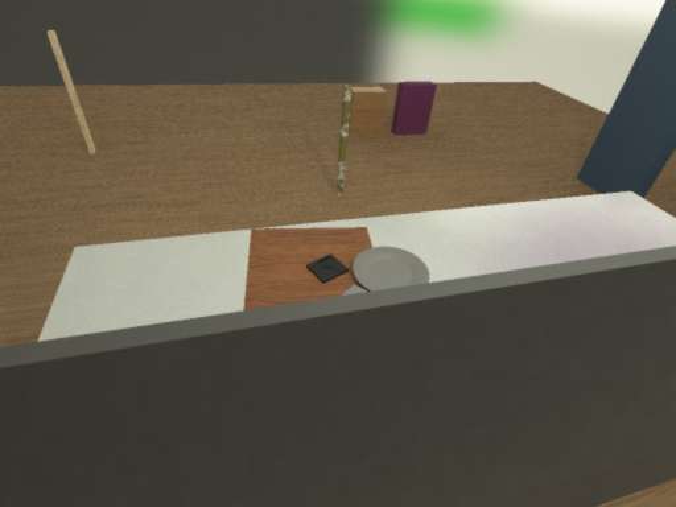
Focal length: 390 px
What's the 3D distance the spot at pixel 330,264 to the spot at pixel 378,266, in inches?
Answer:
5.1
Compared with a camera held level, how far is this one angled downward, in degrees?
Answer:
39
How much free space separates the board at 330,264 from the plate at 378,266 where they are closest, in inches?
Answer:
0.4
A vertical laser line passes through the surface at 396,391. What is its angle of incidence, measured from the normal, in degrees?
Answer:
90
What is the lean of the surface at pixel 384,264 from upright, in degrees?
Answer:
88
